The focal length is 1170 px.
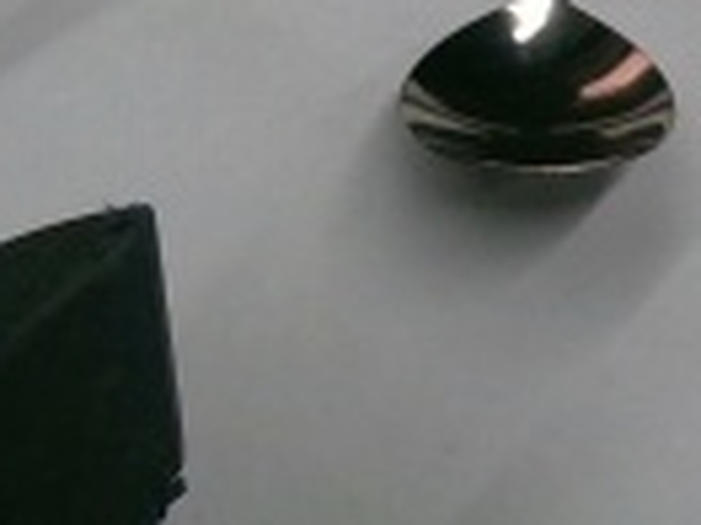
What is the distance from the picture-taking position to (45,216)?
0.539ft

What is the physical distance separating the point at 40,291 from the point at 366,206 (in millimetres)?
87

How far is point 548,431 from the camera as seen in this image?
141mm

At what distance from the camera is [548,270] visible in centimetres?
15.3

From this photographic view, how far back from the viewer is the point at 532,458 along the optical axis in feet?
0.456

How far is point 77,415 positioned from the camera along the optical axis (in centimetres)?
7.9

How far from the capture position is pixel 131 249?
0.271 ft

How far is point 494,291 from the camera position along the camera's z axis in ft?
0.499

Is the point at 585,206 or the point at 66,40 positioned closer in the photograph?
the point at 585,206

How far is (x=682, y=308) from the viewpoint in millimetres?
148

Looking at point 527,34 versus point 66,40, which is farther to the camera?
point 66,40

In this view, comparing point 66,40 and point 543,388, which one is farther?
point 66,40

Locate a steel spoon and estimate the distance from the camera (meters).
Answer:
[537,77], 0.150 meters

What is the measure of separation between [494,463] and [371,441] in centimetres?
1.5

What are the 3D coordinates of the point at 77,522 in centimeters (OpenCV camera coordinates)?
(-1.6, 1.6, 7.9)

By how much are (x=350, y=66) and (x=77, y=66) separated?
0.038 m

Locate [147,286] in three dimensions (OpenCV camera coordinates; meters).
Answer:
(-0.013, 0.001, 0.085)
